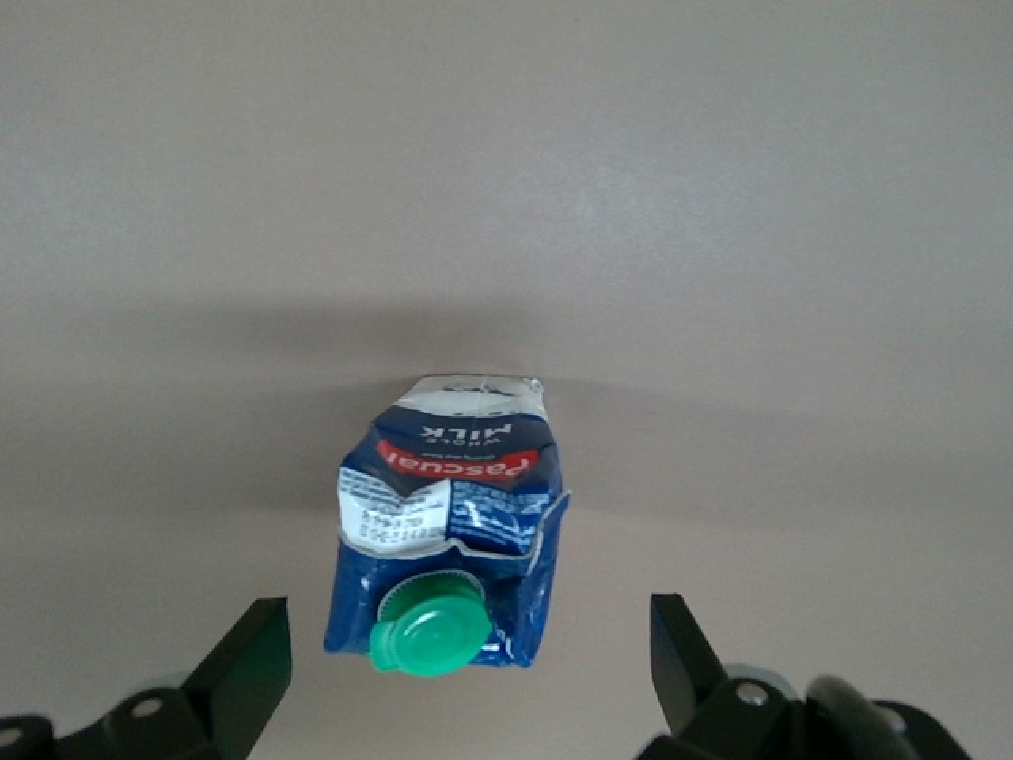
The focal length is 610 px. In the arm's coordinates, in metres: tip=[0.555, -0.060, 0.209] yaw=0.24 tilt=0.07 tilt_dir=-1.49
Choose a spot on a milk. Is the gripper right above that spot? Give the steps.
Milk: at (451, 515)
Going straight down, the gripper lands at: (474, 567)
Gap right in the picture ≈ -0.006 m
Gap up in the picture ≈ 0.018 m
Picture right, in the arm's axes = (cos(yaw), sin(yaw)) = (cos(0.24), sin(0.24)) = (0.971, 0.238)
Picture up, in the arm's axes = (-sin(yaw), cos(yaw)) = (-0.238, 0.971)
Move = gap right * picture right + gap up * picture up = -0.006 * (0.971, 0.238) + 0.018 * (-0.238, 0.971) = (-0.010, 0.016) m
Goal = tip + move = (0.555, -0.060) + (-0.010, 0.016) = (0.545, -0.044) m
Length of the move = sqrt((-0.010)^2 + 0.016^2) = 0.019 m
Lined up (within 0.02 m)? 0.019 < 0.02, so yes
